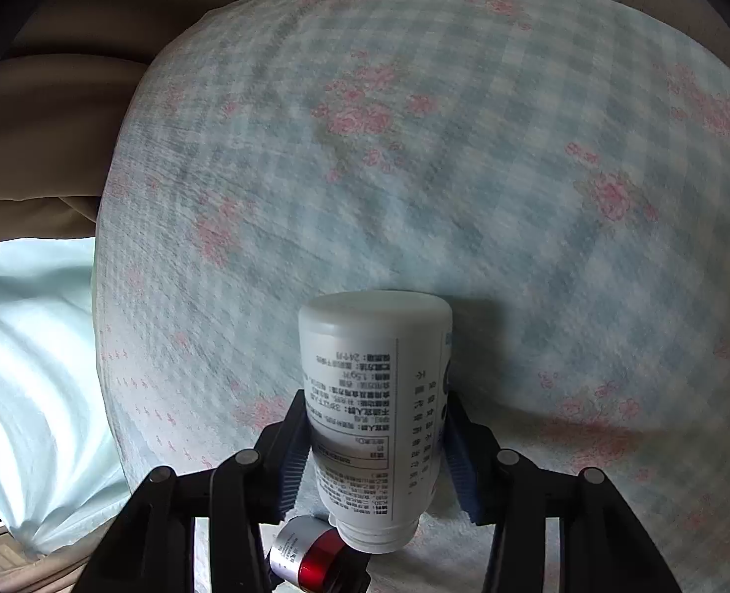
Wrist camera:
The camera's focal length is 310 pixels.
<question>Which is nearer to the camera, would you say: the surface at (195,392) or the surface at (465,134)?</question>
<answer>surface at (465,134)</answer>
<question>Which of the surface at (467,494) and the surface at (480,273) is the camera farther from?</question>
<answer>surface at (480,273)</answer>
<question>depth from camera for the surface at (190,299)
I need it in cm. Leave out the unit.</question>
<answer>17.5</answer>
